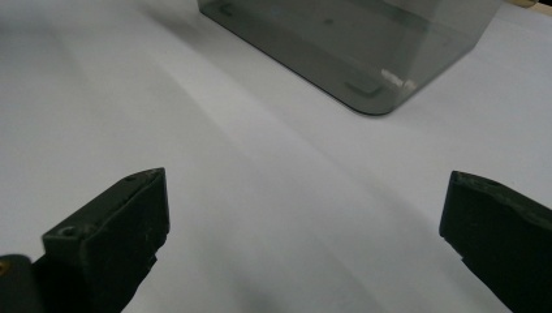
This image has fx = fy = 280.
How far into the scene is pixel (39, 235), counting from the camera? -> 13.9cm.
camera to pixel (59, 78) distance pls -> 21.9cm.
From where this photo was taken, how far away is pixel (427, 67)? -> 22.1cm.
